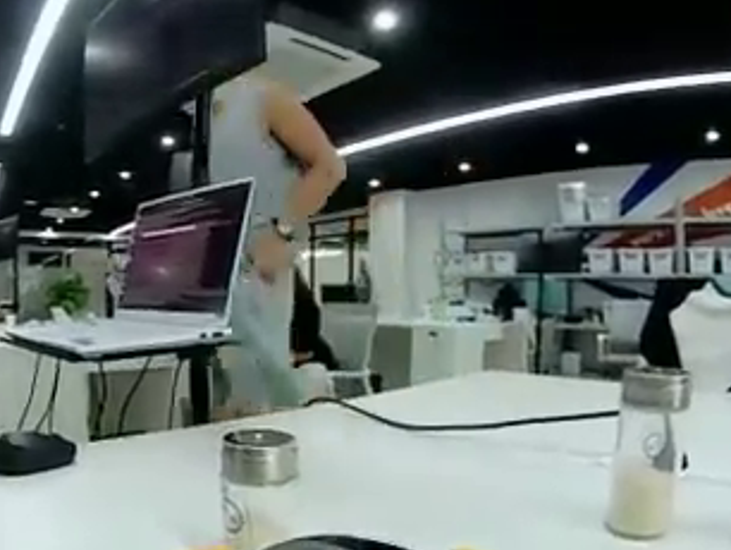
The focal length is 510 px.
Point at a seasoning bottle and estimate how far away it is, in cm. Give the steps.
Position in the image: (259, 460)
Edges: (223, 493), (295, 493)
Span in pixels = 295 - 223 = 72 px
Real span ≈ 4.1 cm
Depth = focal length × real span / span in pixels = 510 × 4.1 / 72 = 29.0 cm
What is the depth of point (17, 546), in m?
0.277
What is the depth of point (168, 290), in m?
0.839
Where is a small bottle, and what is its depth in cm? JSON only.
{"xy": [658, 395], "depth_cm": 29.6}
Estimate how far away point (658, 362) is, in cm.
106.7
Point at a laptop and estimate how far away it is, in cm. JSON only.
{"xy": [189, 235], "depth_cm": 83.5}
